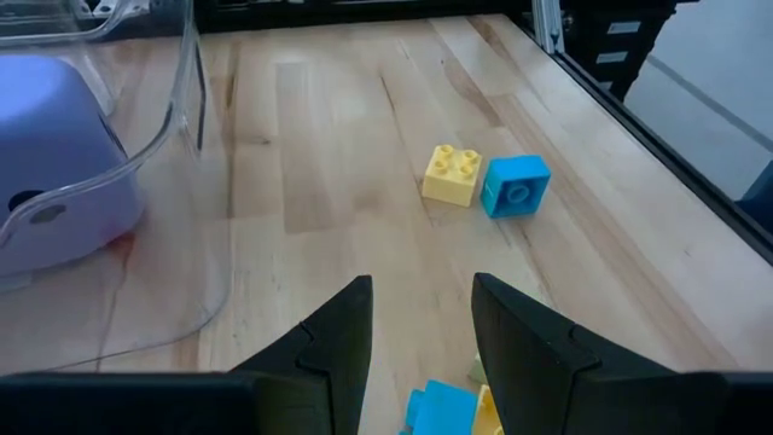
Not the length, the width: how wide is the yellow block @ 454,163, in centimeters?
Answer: about 3 centimeters
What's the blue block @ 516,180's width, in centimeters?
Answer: about 4 centimeters
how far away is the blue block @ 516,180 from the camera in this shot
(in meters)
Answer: about 0.22 meters
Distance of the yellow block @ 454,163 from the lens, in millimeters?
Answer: about 251 millimeters
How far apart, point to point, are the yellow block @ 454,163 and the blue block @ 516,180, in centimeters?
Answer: about 4 centimeters
